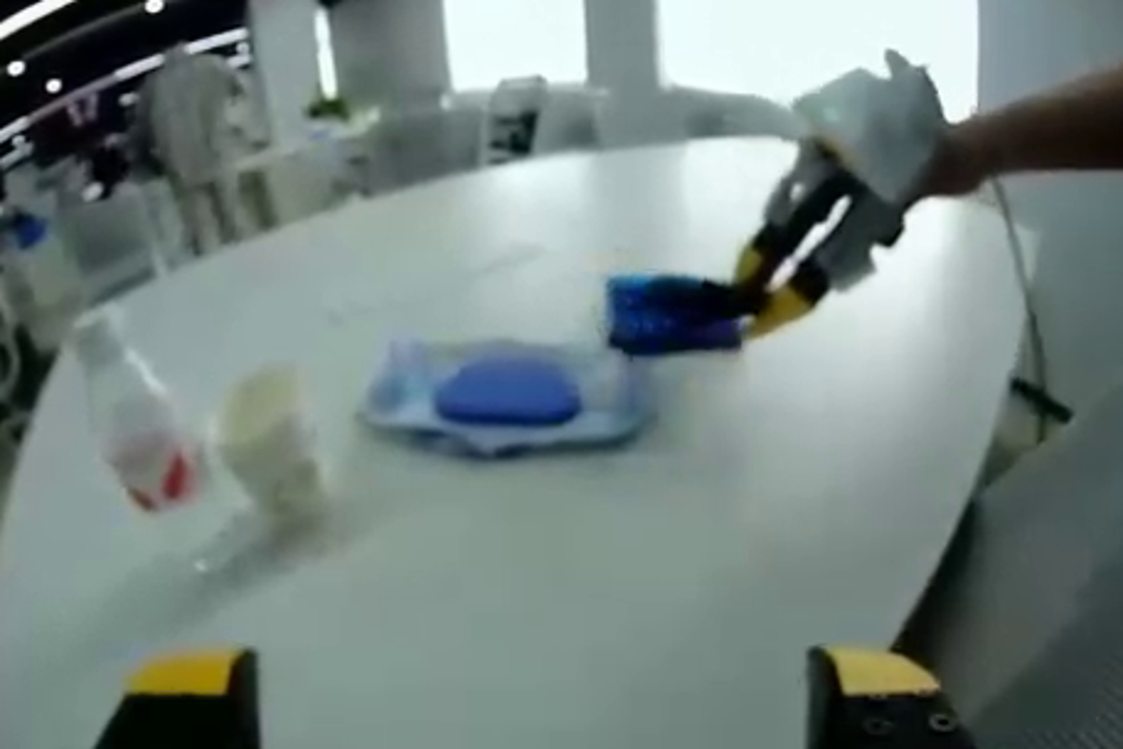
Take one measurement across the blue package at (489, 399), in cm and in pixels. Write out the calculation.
True size: about 21.1 cm
Opposite edges: (365, 399), (651, 399)
Size in the image = 651 - 365 = 286 px
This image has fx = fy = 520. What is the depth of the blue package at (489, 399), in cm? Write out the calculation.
Distance from the camera = focal length * true size / size in the image = 520 * 21.1 / 286 = 38.4 cm
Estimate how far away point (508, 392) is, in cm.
38.9
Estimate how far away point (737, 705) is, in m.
0.206
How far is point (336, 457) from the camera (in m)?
0.366
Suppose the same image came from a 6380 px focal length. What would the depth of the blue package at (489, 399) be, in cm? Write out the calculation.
Distance from the camera = focal length * true size / size in the image = 6380 * 21.1 / 286 = 470.7 cm
